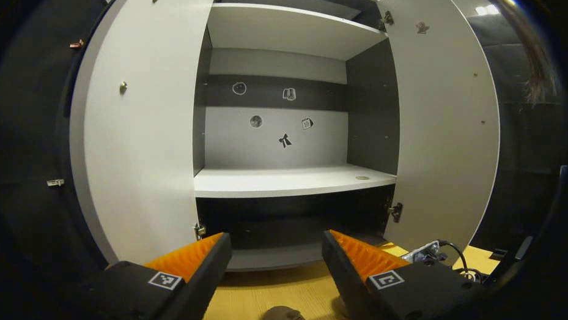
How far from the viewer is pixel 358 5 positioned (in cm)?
42.9

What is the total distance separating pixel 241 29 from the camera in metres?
0.420

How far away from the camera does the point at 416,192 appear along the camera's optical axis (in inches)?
14.38

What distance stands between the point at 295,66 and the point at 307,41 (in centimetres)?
11.7

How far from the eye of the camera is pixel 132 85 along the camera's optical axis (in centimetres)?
10.7

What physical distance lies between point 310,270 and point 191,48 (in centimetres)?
66.4

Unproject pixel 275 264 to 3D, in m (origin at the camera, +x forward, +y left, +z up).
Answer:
(0.371, 0.016, -0.259)

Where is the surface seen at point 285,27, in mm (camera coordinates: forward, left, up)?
(418, -10, 408)

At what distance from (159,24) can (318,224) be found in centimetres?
62.6

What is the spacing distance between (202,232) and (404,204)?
44.6 cm

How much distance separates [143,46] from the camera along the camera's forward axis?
0.105 metres

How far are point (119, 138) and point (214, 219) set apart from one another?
1.736 ft

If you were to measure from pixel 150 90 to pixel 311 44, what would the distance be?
1.850 ft

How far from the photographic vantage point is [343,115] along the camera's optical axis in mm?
667

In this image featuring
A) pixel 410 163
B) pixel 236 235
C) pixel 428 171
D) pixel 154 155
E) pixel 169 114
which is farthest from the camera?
pixel 236 235

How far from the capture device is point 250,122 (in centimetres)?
59.7

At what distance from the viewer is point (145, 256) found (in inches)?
4.85

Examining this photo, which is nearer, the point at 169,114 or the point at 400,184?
the point at 169,114

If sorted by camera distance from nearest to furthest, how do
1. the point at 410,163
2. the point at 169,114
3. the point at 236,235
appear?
the point at 169,114 < the point at 410,163 < the point at 236,235

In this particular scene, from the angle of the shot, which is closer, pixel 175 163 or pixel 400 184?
pixel 175 163

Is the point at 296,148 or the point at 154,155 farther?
the point at 296,148

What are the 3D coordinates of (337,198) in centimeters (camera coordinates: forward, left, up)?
(68.5, -19.6, -16.2)

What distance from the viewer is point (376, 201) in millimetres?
507
